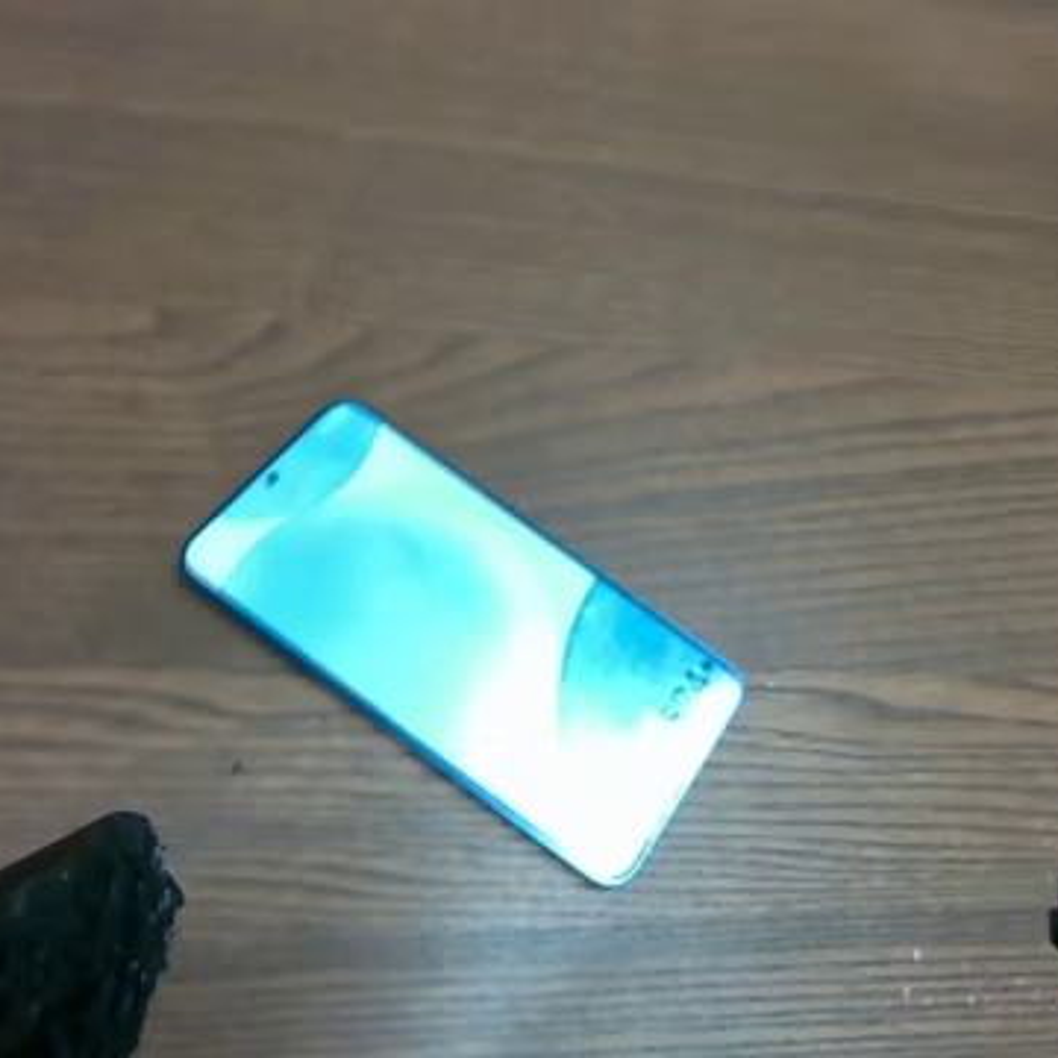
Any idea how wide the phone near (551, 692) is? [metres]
About 0.07 m across.

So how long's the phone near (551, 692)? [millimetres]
Maybe 155 mm.

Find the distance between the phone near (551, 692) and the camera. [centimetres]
28 cm.

